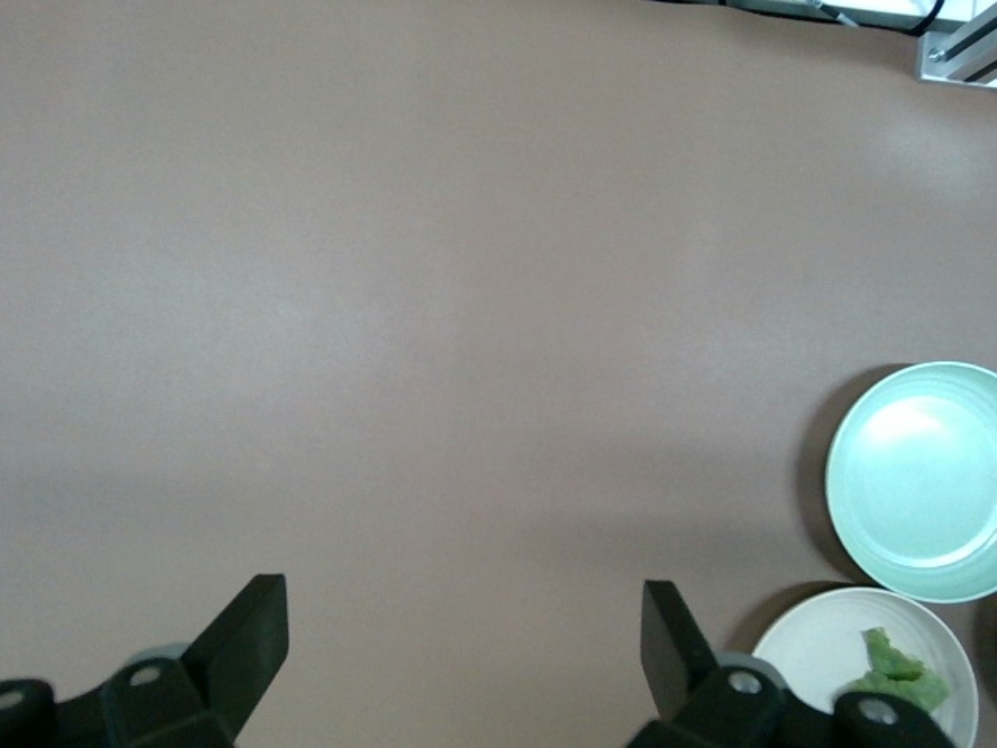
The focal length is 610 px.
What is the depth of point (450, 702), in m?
0.496
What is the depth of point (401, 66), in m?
0.497
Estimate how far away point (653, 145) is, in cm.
50.6
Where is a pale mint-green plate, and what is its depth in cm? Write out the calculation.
Position in the image: (912, 460)
Edge pixels: (911, 366), (911, 596)
Span in pixels = 596 - 366 = 230 px
Real span ≈ 18.8 cm
Depth = focal length · real span / span in pixels = 610 · 18.8 / 230 = 49.9 cm
